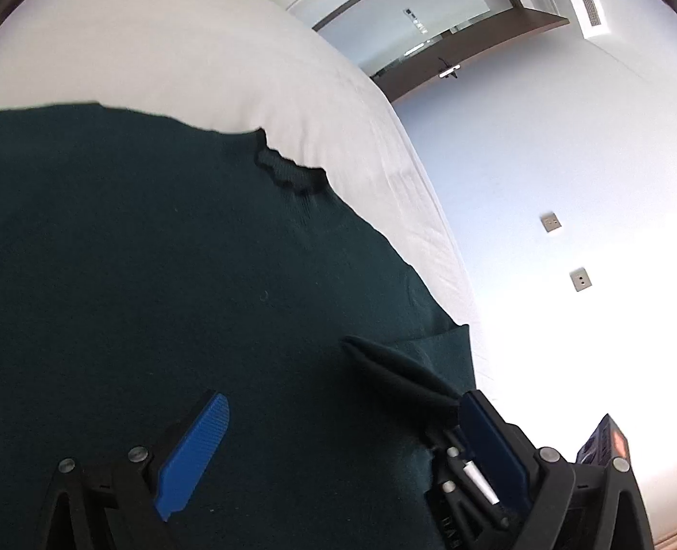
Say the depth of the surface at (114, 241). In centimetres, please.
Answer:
12.4 centimetres or so.
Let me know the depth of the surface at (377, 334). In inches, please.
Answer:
I'd estimate 10.6 inches.
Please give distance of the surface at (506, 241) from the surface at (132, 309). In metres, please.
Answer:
About 1.487 metres.
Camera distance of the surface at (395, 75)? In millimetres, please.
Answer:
That's 2070 millimetres.
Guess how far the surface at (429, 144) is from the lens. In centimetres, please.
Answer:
About 171.3 centimetres from the camera.
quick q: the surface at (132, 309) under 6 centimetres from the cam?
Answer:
Nope.
